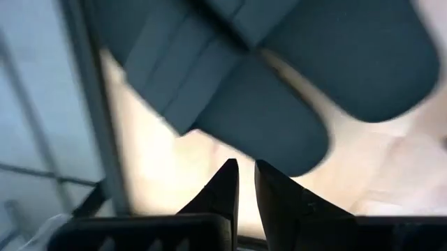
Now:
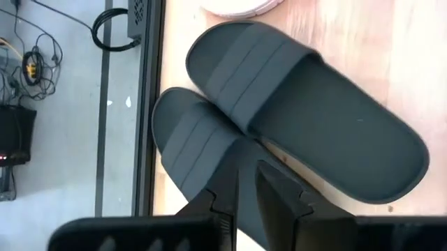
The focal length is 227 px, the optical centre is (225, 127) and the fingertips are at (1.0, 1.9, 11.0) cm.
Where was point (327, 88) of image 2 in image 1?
out of view
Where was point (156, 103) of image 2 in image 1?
out of view
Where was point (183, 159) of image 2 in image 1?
[161, 81]
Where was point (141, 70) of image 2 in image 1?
out of view
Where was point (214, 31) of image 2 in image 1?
out of view
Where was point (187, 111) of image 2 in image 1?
[156, 7]
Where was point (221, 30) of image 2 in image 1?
out of view
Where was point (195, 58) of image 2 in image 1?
out of view
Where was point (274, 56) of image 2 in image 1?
out of view
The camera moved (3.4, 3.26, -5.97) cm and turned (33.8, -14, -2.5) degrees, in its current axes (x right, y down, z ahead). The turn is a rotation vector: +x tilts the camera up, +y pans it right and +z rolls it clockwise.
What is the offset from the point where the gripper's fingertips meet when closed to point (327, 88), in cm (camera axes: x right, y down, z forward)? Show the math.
In image 1: out of view, so can't triangulate
Depth by eye ≈ 19.9 cm
Right of the camera = (x − centre x) × depth / focal length = (327 − 225) × 19.9 / 227 = 8.9 cm
Down from the camera = (y − centre y) × depth / focal length = (88 − 127) × 19.9 / 227 = -3.4 cm
From the fingertips = (right, down, depth) − fingertips = (8.9, -3.4, 19.9) − (1.0, 1.9, 11.0) = (7.9, -5.3, 8.9) cm
Between the fingers? no
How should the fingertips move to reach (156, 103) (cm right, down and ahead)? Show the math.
In image 1: out of view, so can't triangulate
Depth by eye ≈ 26.5 cm
Right of the camera = (x − centre x) × depth / focal length = (156 − 225) × 26.5 / 227 = -8.1 cm
Down from the camera = (y − centre y) × depth / focal length = (103 − 127) × 26.5 / 227 = -2.8 cm
From the fingertips = (right, down, depth) − fingertips = (-8.1, -2.8, 26.5) − (1.0, 1.9, 11.0) = (-9.1, -4.7, 15.5) cm
Between the fingers? no
